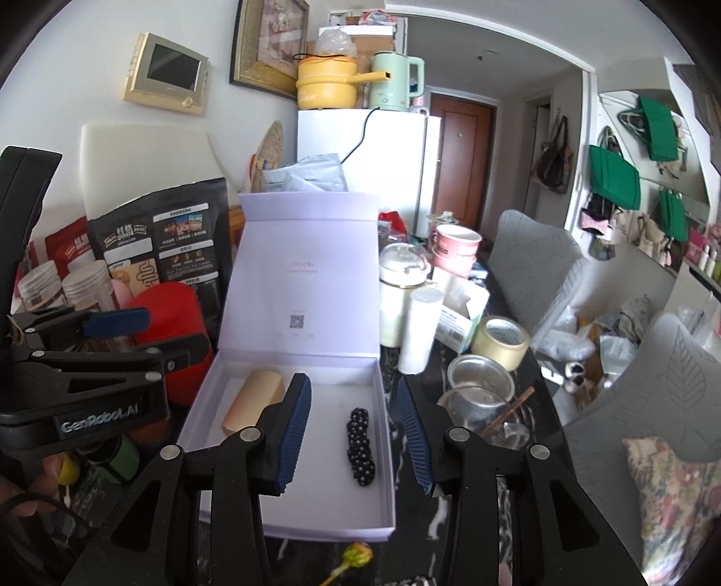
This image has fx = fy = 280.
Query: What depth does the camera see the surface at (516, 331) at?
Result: 0.450 m
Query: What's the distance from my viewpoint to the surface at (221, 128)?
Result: 0.558 m
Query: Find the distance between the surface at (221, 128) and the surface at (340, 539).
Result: 0.851 m
